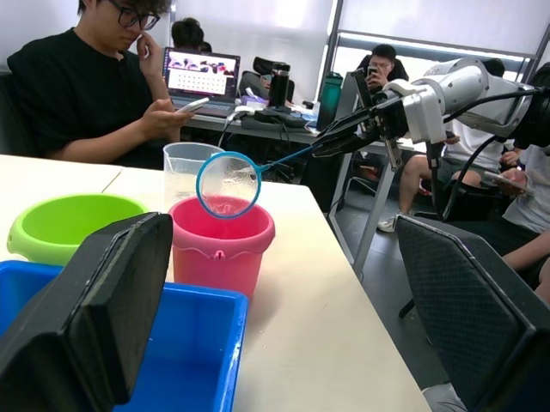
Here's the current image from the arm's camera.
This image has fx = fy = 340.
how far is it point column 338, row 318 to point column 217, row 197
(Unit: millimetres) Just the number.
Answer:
193
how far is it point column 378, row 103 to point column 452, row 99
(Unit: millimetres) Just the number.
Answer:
83
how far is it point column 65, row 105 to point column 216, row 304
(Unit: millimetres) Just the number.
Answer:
869
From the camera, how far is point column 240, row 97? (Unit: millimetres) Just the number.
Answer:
1565
